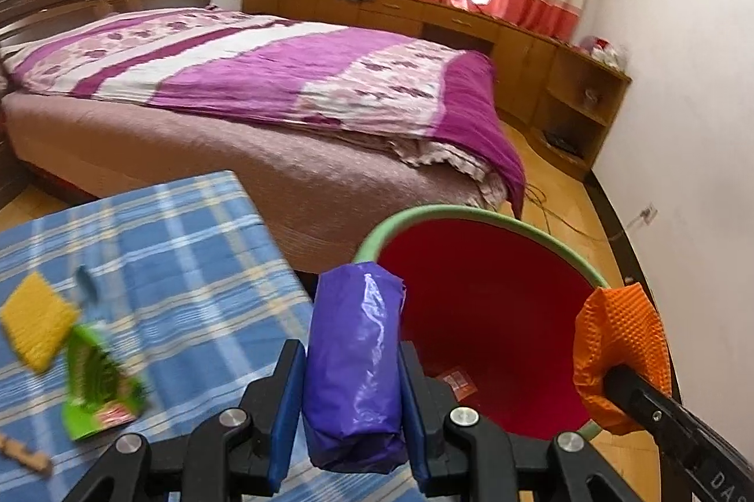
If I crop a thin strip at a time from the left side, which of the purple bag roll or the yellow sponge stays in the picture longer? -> the purple bag roll
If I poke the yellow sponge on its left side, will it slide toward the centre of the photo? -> yes
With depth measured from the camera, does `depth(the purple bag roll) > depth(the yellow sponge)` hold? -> no
